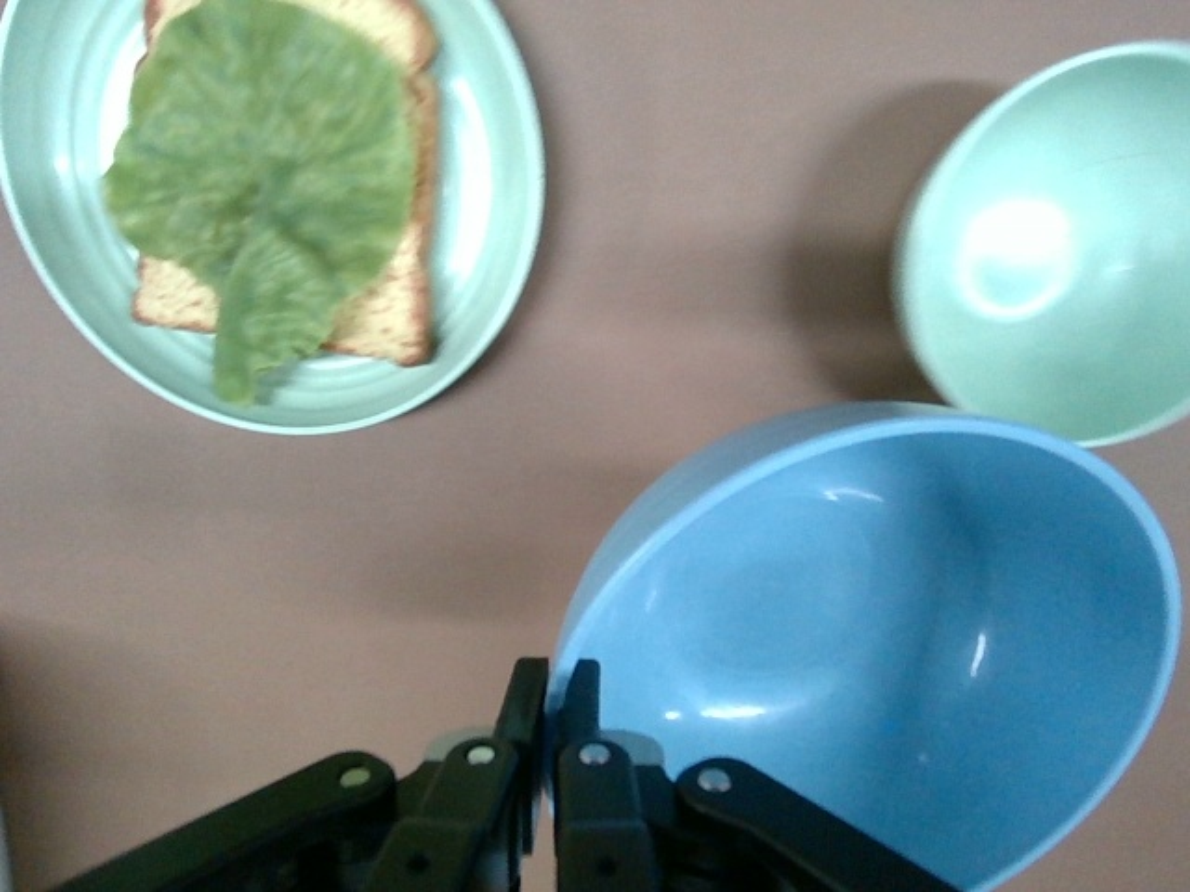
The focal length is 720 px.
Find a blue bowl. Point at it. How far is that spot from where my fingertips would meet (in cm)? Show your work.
Where the fingertips would meet: pixel (555, 726), depth ≈ 16.4 cm
Blue bowl: pixel (912, 608), depth ≈ 18.9 cm
Forward = object depth − fingertip depth = 18.9 − 16.4 = 2.5 cm
Right of the fingertips ≈ 9.2 cm
Down from the fingertips ≈ -2.2 cm
Total distance = √(forward² + right² + down²) = √(2.5² + 9.2² + (-2.2)²) = 9.8 cm
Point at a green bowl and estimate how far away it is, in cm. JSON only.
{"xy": [1044, 264], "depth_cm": 29.1}
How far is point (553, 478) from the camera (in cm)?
32.8
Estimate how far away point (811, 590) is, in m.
0.191
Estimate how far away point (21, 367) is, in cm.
31.1
